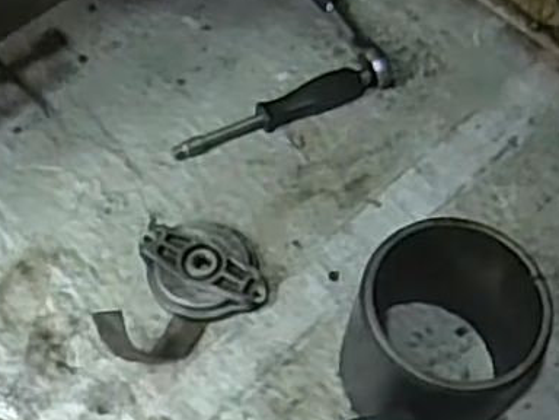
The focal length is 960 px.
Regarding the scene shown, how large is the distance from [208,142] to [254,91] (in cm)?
6.1

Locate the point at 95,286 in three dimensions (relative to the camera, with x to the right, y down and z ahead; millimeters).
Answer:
(-126, 52, 657)

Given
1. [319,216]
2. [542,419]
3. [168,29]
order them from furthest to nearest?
1. [168,29]
2. [319,216]
3. [542,419]

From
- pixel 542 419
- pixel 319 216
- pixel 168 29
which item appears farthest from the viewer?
pixel 168 29

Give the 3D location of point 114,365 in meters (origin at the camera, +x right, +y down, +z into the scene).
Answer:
(-0.109, 0.102, 0.630)

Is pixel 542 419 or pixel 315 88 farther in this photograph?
pixel 315 88

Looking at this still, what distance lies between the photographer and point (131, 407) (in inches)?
24.34

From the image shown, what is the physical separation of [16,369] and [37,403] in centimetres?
2.7

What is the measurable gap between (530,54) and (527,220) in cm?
15.6

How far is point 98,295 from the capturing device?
2.144ft

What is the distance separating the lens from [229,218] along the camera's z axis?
687 millimetres

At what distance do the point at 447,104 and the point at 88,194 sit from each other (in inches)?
11.21

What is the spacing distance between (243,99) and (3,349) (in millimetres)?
259

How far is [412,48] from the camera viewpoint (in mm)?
771

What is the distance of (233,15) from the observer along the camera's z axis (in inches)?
30.78

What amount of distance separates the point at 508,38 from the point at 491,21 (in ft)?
0.069

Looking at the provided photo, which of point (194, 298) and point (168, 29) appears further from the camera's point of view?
point (168, 29)

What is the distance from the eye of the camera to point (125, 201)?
69.0 cm

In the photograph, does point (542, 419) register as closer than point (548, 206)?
Yes

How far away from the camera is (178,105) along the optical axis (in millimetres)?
735

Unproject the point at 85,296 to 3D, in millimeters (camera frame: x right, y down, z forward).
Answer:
(-133, 59, 654)

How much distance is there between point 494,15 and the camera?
79.4 cm

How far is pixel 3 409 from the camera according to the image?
613mm
